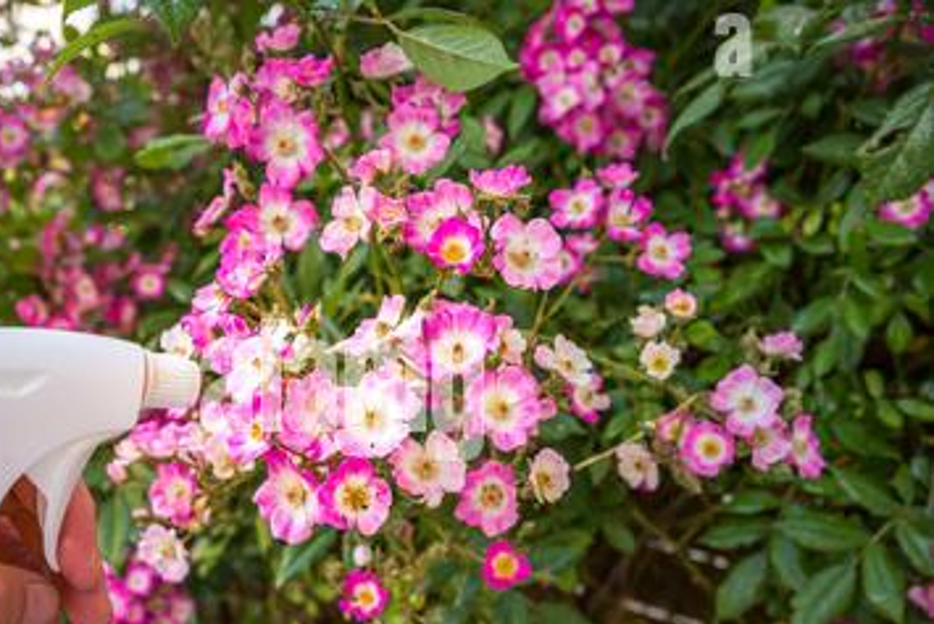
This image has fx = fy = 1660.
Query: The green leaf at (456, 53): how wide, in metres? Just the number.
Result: 0.02
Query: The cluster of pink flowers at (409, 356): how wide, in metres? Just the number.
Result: 0.21
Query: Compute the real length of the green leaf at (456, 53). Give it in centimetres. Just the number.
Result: 4
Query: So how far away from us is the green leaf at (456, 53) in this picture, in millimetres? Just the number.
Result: 582
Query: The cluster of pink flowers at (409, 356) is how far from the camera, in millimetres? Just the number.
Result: 538
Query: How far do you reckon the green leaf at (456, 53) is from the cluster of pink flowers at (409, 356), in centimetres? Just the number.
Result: 12
